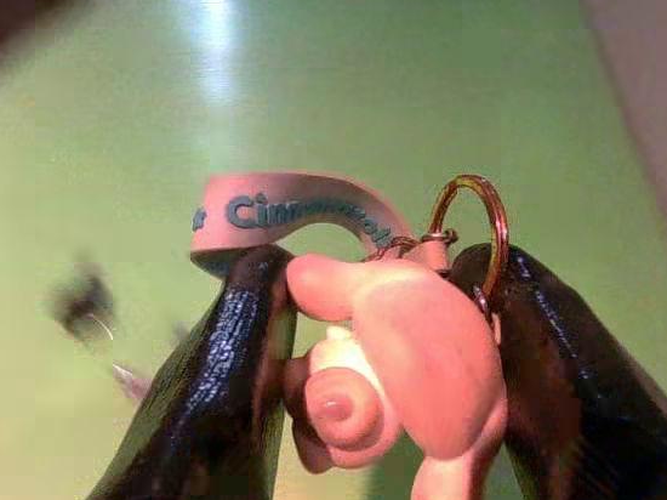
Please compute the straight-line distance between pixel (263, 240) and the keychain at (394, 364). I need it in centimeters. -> 4.1 centimeters
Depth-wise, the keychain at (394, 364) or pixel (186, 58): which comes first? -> the keychain at (394, 364)
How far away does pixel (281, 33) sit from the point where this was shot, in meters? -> 0.372 meters
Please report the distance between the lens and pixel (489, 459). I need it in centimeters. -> 7.0 centimeters
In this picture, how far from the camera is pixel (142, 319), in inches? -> 7.9 inches
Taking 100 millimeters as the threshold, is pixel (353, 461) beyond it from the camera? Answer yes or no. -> no
